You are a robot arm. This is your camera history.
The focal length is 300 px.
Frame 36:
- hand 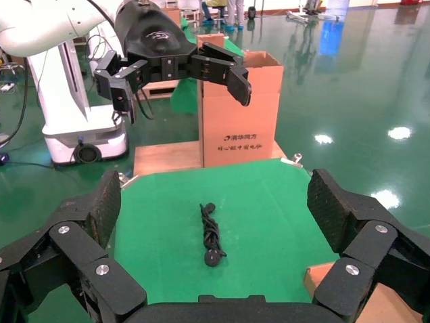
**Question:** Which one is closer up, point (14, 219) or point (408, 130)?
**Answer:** It looks like point (14, 219) is nearer.

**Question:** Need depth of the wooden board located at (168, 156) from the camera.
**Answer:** That's 2.16 m.

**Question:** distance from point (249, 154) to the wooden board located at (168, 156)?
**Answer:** About 0.73 m, straight-line.

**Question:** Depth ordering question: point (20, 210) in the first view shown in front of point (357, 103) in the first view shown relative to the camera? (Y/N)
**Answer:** Y.

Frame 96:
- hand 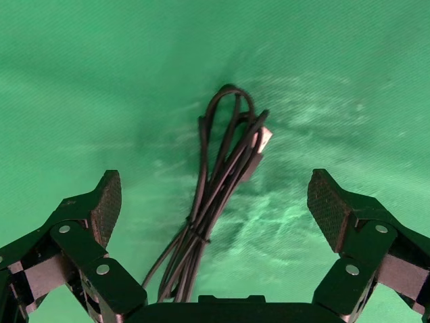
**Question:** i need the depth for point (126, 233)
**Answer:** Close to 0.17 m.

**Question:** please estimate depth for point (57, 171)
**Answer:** 0.15 m.

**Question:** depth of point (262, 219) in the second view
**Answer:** Point (262, 219) in the second view sits about 0.17 m away.

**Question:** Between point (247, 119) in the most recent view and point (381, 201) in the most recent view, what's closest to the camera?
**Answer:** That would be point (247, 119) in the most recent view.

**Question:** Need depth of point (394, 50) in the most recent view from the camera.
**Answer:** I'd say 0.16 m.

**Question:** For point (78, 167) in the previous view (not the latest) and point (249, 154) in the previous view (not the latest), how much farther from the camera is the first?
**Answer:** Estimated 0.39 m.

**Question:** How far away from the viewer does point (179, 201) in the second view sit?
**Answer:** It's roughly 0.17 m from the lens.

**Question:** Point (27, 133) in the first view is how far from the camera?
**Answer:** Roughly 2.51 m.

